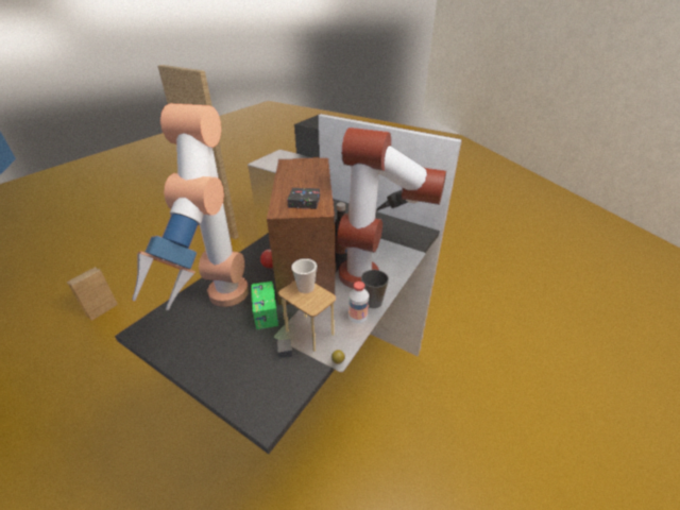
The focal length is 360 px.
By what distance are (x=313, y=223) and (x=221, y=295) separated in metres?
0.41

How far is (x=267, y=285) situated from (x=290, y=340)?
21.3cm

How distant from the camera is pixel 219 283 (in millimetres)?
1158

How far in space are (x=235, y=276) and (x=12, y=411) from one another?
1598 millimetres

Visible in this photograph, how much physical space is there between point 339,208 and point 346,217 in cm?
10.0

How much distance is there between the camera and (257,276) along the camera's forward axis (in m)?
1.31

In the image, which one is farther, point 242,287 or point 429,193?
point 242,287

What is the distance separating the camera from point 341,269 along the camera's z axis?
4.216 feet

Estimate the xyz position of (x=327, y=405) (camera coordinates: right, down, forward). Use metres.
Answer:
(-0.061, 0.750, 1.809)

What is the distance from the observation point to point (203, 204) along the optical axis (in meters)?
0.88

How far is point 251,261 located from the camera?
1.38 metres

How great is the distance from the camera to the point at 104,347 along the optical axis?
2102mm

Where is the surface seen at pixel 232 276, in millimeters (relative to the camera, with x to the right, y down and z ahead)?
(-334, 68, 1123)

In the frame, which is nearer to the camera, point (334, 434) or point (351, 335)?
point (351, 335)

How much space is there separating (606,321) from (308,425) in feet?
6.32

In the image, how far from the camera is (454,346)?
210.1 cm

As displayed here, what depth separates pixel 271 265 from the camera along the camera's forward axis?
51.76 inches

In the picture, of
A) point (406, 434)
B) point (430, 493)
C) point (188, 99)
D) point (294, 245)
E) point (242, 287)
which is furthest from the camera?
point (188, 99)

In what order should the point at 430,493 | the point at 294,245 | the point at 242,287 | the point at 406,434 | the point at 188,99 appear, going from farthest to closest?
the point at 188,99
the point at 406,434
the point at 430,493
the point at 242,287
the point at 294,245

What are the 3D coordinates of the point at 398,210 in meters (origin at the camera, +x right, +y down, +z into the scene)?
(0.264, -0.197, 1.620)

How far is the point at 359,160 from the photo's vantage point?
103.3 cm

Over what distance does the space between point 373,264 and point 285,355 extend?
18.64 inches
